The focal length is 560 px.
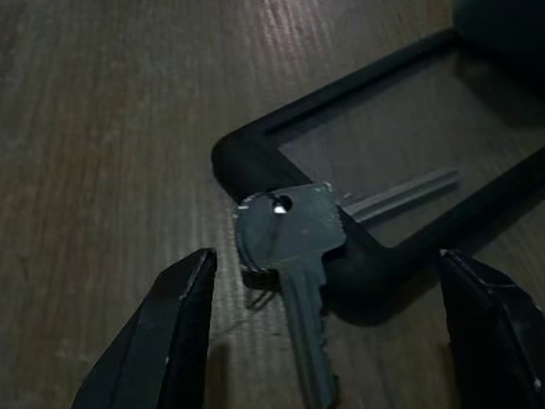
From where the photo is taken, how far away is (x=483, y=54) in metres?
0.189

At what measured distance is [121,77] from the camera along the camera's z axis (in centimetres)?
19.2

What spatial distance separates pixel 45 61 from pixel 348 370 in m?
0.151

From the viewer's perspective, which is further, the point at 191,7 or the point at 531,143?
the point at 191,7

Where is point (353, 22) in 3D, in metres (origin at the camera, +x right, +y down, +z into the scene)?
(0.031, -0.068, 0.209)

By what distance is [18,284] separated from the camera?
0.139 m

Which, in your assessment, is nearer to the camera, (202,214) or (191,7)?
(202,214)

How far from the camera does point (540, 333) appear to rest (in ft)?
0.259

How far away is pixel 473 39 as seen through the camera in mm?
181

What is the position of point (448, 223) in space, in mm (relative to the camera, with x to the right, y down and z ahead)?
(45, 5, 140)

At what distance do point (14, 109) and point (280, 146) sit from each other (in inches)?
3.52

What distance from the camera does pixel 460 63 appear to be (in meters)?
0.188

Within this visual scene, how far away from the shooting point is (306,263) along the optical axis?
0.131 meters

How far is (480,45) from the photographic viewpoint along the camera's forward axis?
0.185 metres

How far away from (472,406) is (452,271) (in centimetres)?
2.5

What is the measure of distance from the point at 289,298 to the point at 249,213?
0.025m

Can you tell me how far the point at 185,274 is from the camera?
0.322ft

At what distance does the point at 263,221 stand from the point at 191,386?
0.057 meters

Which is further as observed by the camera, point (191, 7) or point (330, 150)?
point (191, 7)

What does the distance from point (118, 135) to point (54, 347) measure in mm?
70

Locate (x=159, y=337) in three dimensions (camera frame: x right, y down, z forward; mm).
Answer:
(-16, 19, 80)
